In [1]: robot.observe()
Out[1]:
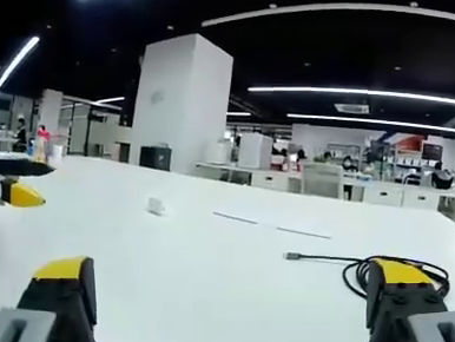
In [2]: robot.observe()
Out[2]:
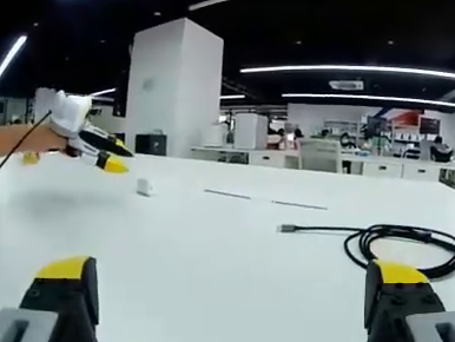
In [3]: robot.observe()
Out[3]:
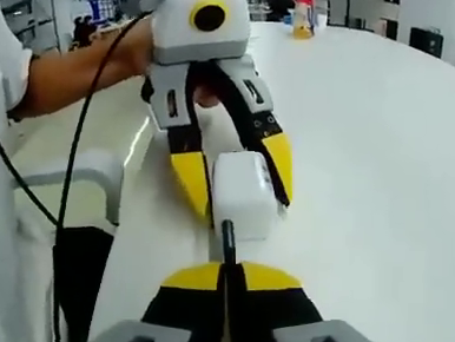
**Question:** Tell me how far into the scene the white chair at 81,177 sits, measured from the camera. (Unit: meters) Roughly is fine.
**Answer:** 0.4 m

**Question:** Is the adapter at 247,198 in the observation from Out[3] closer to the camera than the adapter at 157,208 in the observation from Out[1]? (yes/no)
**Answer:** Yes

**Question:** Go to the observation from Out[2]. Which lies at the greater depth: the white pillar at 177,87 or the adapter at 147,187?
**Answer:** The white pillar

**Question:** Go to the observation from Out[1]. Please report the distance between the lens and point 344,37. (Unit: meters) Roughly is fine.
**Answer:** 2.9 m

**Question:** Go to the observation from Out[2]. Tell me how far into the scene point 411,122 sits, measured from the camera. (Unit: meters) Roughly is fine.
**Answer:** 4.8 m

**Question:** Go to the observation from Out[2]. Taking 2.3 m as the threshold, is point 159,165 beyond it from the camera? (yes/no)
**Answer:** No

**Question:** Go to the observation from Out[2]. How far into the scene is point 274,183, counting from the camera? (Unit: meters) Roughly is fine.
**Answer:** 0.8 m

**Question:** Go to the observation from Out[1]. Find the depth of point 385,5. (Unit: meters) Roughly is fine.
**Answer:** 1.9 m

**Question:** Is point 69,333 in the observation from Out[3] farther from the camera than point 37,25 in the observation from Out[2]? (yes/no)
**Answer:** No

